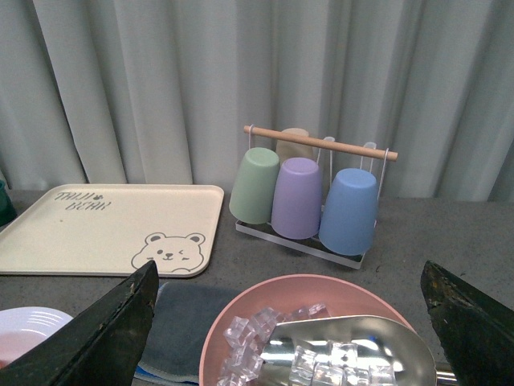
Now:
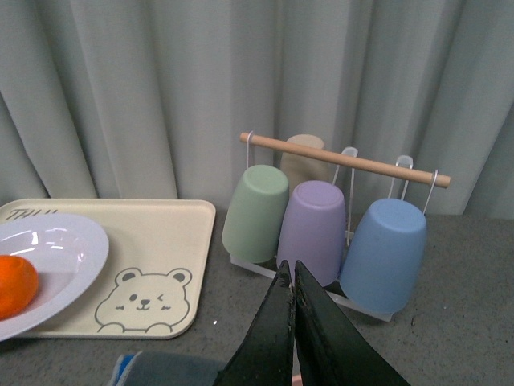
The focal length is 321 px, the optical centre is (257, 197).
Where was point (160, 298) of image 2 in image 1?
[180, 252]
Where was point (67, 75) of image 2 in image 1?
[110, 83]
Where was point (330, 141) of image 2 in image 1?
[316, 133]
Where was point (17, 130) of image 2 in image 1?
[68, 126]
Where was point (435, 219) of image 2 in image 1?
[406, 200]
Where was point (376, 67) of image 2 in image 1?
[352, 75]
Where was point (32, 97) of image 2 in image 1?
[83, 99]
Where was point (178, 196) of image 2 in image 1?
[193, 181]
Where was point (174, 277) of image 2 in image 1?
[191, 238]
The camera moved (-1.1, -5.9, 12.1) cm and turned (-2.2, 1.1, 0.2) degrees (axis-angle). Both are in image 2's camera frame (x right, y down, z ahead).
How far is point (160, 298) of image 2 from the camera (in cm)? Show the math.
In image 1: (180, 252)
Lens distortion: small
Corrected for the turn = (180, 252) rotated by (2.2, -1.1, -0.2) degrees = (174, 240)
Shift in y = 240 - 298 = -58 px
Pixels from centre = 240 - 197 = 43 px
Depth = (focal length × move down - pixels from centre × move ahead) / shift = (321 × (-5.9) - 43 × 12.1) / (-58) = (-1893.9 - 520.3) / (-58) = -2414.2 / (-58) = 41.6 cm
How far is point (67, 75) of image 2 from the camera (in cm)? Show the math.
In image 1: (110, 83)
Lens distortion: small
Corrected for the turn = (110, 83) rotated by (2.2, -1.1, -0.2) degrees = (100, 68)
Shift in x = 100 - 67 = 33 px
Pixels from centre = 100 - 257 = -157 px
Depth = (focal length × move right - pixels from centre × move ahead) / shift = (321 × (-1.1) - (-157) × 12.1) / 33 = (-353.1 - (-1899.7)) / 33 = 1546.6 / 33 = 46.9 cm
